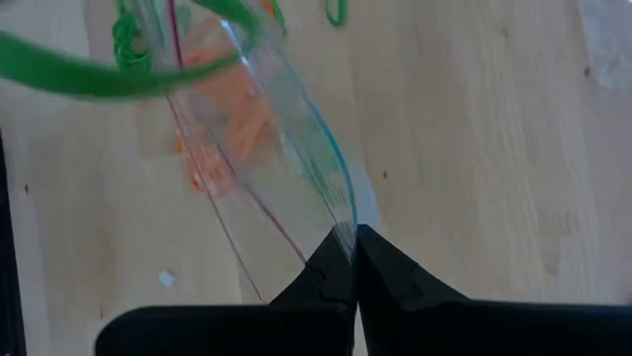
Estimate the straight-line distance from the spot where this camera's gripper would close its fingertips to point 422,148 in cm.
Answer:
18.3

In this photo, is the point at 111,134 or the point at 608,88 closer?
the point at 608,88

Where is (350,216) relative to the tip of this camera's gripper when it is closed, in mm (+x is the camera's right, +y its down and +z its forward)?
(17, 14, 177)

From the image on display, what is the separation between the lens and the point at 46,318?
331 mm

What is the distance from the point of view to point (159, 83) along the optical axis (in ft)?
0.992

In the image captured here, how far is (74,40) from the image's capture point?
325 millimetres

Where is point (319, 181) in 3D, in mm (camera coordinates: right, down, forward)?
(0, 2, 284)

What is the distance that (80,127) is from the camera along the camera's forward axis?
0.324 m

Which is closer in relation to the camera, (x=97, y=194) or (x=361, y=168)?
(x=361, y=168)

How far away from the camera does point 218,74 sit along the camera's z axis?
29.2cm

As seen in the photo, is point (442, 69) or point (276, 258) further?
point (276, 258)

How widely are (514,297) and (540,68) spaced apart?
0.606 feet

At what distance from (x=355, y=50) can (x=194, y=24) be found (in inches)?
6.05

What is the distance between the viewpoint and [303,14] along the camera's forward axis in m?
0.286

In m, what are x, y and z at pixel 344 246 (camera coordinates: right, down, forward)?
(0.006, 0.017, 0.082)

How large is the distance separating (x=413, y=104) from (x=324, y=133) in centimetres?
7.9

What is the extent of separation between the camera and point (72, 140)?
32.5 cm

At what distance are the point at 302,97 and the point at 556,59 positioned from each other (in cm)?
20.7

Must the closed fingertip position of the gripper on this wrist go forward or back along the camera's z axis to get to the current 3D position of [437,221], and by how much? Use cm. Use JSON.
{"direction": "forward", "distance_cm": 15.9}

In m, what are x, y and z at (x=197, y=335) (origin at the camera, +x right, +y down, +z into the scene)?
(-0.014, 0.018, 0.037)

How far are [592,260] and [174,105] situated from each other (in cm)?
38.0

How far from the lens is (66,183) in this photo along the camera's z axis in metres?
0.326

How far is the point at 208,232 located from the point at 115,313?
132mm

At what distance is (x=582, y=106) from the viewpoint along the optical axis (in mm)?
249

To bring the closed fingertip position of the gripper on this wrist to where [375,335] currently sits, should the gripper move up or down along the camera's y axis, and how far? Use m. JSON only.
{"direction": "down", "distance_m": 0.018}
